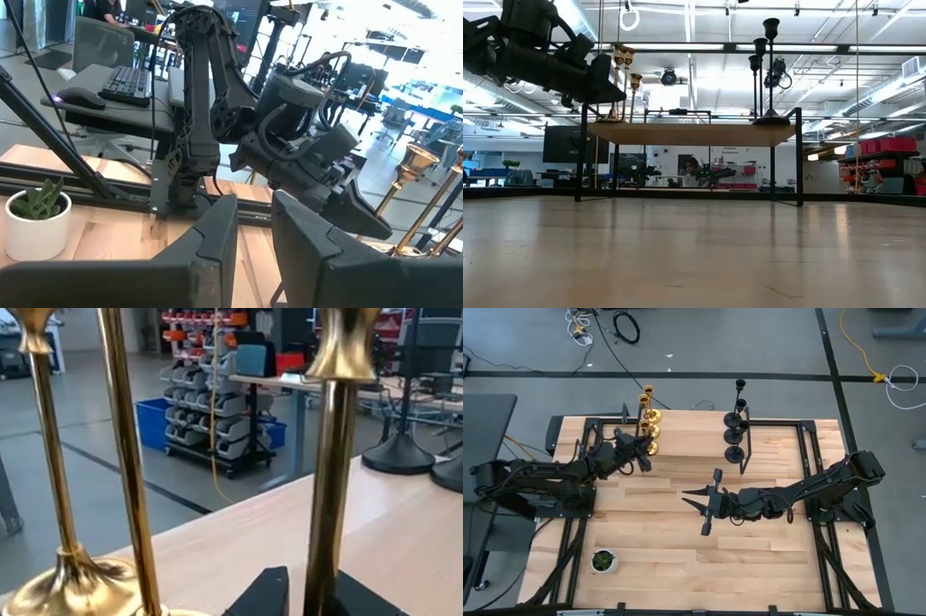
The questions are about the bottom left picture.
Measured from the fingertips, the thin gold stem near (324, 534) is 3.6 cm away.
